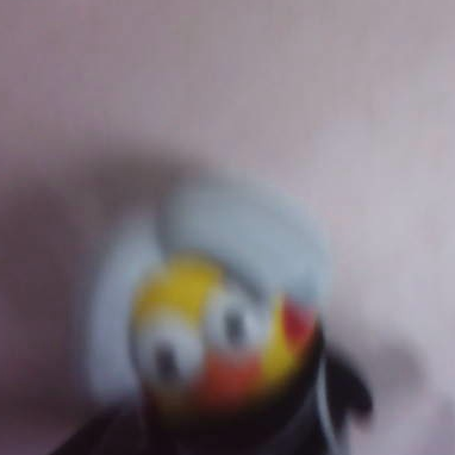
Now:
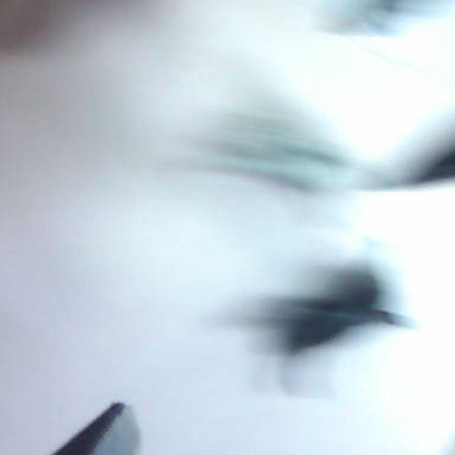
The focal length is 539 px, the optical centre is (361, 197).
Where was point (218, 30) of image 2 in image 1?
out of view
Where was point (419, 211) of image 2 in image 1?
out of view
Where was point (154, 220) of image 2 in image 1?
out of view
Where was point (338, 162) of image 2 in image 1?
out of view
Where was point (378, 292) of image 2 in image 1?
out of view
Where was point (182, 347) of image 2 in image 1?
out of view
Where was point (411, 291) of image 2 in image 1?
out of view
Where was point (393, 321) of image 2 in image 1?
out of view
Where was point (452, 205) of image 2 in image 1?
out of view
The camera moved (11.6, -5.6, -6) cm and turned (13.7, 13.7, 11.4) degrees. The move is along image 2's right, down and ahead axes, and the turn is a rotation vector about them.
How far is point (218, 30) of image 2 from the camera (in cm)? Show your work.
In image 1: out of view, so can't triangulate
Estimated depth ≈ 22.3 cm
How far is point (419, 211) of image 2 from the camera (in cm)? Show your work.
In image 1: out of view, so can't triangulate
Estimated depth ≈ 24.6 cm
